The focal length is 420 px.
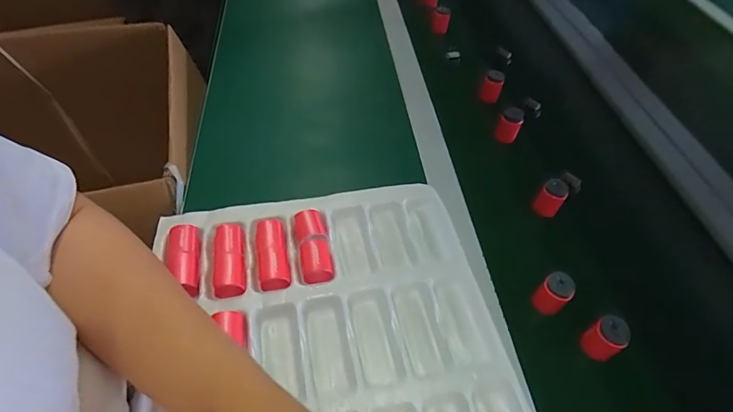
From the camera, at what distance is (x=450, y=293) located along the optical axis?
41.7 centimetres

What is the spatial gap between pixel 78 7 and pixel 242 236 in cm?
192.6

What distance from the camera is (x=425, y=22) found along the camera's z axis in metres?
0.771

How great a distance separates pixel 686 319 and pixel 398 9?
0.690m

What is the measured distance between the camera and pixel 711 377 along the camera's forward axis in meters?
0.499

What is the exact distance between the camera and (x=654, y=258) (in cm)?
59.9

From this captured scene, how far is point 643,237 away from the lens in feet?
2.042

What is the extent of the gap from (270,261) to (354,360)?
0.126 meters

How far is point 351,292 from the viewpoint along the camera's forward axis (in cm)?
41.3

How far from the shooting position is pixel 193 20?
926 millimetres

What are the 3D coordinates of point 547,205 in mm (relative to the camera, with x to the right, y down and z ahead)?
(222, -1, 513)

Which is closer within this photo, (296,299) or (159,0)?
(296,299)

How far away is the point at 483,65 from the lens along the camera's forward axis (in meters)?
0.676

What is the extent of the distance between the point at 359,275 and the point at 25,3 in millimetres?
2156

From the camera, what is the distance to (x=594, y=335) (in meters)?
0.398

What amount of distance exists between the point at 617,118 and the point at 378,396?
0.649 metres

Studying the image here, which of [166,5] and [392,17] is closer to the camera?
[392,17]

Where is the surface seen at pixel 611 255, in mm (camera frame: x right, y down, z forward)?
(377, 76, 640)

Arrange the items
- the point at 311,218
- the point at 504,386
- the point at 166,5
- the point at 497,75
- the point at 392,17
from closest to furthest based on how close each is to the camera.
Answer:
the point at 504,386, the point at 311,218, the point at 497,75, the point at 392,17, the point at 166,5

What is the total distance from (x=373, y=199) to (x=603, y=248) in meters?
0.402

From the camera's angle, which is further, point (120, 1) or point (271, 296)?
point (120, 1)

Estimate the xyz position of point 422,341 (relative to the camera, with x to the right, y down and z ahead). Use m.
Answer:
(0.054, 0.132, 0.404)

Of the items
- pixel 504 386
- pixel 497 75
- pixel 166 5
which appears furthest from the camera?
pixel 166 5
